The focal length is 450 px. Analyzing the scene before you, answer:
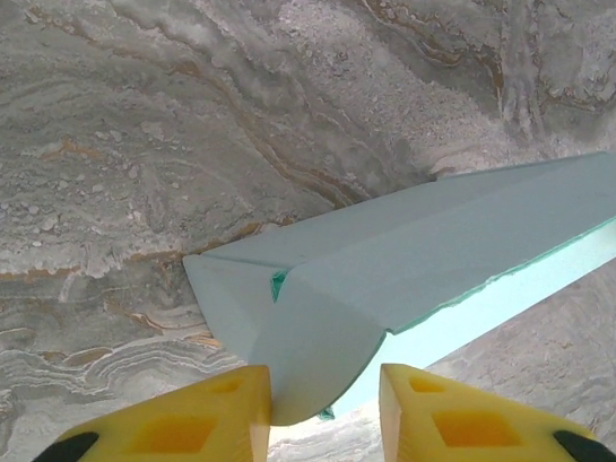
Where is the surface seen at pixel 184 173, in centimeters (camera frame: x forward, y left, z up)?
(20.3, 5.6, 2.6)

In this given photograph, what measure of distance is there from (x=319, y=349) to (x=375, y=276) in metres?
0.021

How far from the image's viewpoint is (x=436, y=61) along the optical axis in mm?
275

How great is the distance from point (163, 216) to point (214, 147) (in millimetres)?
40

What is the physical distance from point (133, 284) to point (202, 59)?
0.108 meters

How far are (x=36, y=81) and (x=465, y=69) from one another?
0.793 feet

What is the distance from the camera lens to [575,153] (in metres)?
0.334

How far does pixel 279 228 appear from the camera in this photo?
0.711 feet

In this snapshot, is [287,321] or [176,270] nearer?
[287,321]

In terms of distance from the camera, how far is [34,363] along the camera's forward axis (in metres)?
0.174

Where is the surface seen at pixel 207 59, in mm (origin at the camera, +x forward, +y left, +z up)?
(210, 48, 82)

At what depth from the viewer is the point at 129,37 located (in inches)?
7.65

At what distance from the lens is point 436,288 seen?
0.092m

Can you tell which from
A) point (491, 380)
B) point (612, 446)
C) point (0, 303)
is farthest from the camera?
point (612, 446)

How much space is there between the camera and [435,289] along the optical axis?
92mm

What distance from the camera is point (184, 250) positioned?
0.201 m

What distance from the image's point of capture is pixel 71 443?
2.45 inches

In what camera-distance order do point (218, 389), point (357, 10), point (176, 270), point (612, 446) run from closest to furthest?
point (218, 389), point (176, 270), point (357, 10), point (612, 446)

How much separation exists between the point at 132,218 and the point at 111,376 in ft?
0.218

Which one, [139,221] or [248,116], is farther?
[248,116]

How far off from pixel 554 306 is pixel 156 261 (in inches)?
10.77

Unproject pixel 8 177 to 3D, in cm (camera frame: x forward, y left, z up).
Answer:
(17.3, 11.6, 2.1)

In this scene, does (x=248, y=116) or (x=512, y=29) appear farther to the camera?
(x=512, y=29)
